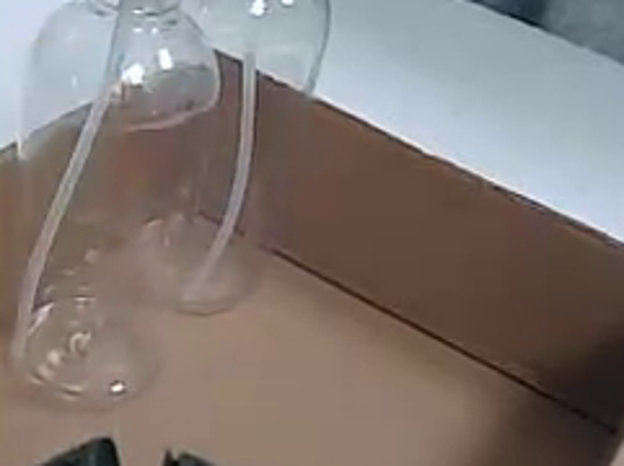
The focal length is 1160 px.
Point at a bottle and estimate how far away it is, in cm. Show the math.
Pixel: (125, 71)
Edge pixels: (31, 49), (219, 86)
Apparent size = √((219 − 31)² + (86 − 49)²) = 192 px
Actual size ≈ 4.2 cm
Depth = focal length × actual size ÷ apparent size = 1160 × 4.2 ÷ 192 = 25.4 cm
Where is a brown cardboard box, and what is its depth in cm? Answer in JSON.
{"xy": [446, 376], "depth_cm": 31.5}
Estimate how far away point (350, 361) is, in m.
0.314
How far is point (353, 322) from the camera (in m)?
0.326
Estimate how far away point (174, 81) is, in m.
0.250
